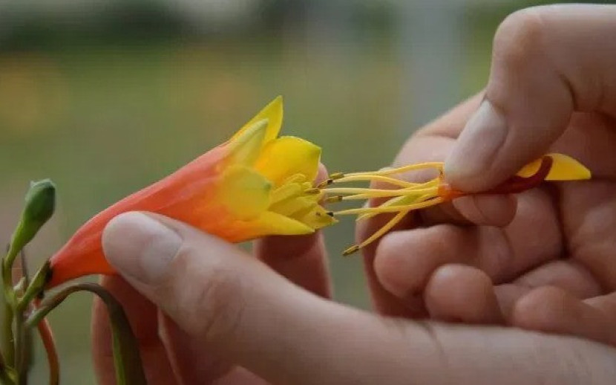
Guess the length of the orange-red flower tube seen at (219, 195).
5.8 cm, roughly.
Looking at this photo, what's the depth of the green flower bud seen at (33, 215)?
About 28.8 cm.
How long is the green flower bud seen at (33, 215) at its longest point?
About 1.9 cm, I think.
